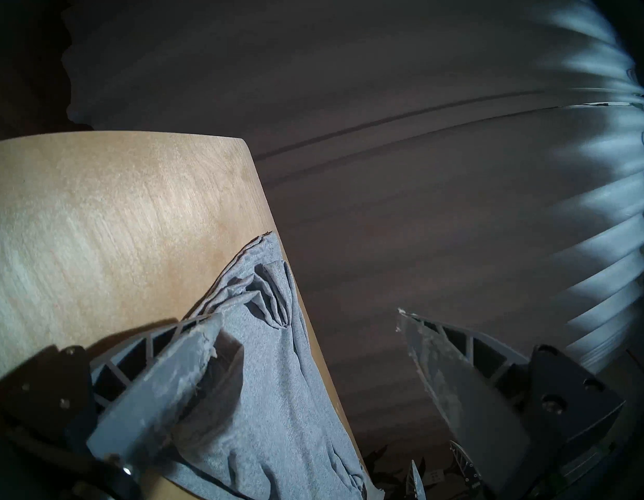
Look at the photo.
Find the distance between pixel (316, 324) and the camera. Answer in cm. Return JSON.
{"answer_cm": 106.3}

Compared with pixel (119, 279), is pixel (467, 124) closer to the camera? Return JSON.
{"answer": false}

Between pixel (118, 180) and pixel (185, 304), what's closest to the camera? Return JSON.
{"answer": "pixel (118, 180)"}

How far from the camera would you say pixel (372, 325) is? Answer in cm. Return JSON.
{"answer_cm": 107.0}

